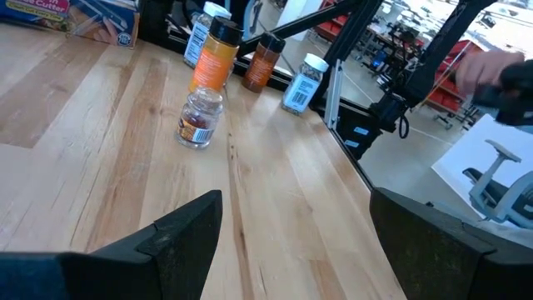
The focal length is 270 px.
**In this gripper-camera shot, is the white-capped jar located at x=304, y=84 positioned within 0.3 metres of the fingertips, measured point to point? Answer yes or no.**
No.

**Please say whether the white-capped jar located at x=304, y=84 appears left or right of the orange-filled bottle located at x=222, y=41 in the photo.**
Right.

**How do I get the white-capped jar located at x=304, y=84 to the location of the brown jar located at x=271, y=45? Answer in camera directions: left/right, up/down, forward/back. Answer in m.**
Left by 0.060 metres; up by 0.068 metres; back by 0.007 metres.

